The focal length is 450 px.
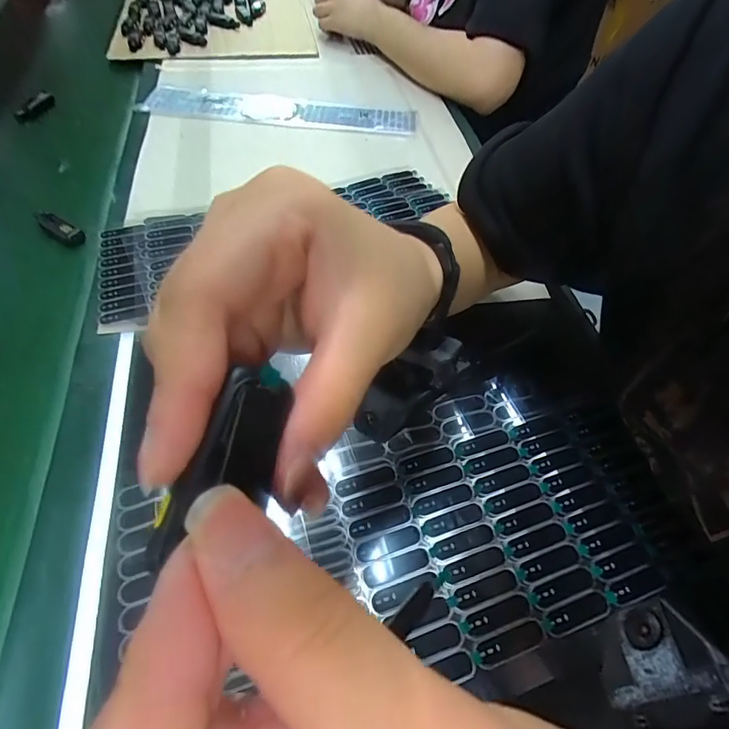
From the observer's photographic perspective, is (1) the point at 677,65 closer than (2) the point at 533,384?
Yes

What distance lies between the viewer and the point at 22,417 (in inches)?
43.03

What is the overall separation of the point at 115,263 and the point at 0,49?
495 millimetres

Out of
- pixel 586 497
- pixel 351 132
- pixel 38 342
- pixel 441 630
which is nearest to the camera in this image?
pixel 441 630

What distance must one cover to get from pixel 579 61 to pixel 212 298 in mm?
851

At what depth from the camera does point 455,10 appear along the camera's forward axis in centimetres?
71.7

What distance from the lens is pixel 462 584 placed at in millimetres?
247

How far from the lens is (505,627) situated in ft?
0.773

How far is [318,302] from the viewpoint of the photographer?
11.9 cm

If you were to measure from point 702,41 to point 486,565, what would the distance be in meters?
0.261

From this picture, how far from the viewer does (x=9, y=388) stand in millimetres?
1046

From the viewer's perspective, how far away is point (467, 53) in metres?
0.548

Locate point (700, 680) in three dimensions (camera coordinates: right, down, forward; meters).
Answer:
(0.082, 0.077, 0.110)

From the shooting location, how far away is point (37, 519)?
265mm

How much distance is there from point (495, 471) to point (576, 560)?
0.065 metres

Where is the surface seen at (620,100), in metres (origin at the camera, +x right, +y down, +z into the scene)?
(0.116, -0.119, 0.203)

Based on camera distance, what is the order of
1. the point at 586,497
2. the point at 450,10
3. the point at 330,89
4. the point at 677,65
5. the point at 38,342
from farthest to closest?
the point at 38,342
the point at 450,10
the point at 330,89
the point at 586,497
the point at 677,65

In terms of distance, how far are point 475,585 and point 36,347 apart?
111.0 cm

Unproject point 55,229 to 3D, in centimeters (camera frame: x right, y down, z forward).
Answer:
(-27.9, -12.2, 40.8)

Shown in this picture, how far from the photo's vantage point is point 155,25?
0.703 metres

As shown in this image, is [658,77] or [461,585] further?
[461,585]

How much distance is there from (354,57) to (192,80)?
0.237 meters

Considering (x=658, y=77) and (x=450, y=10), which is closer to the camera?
(x=658, y=77)
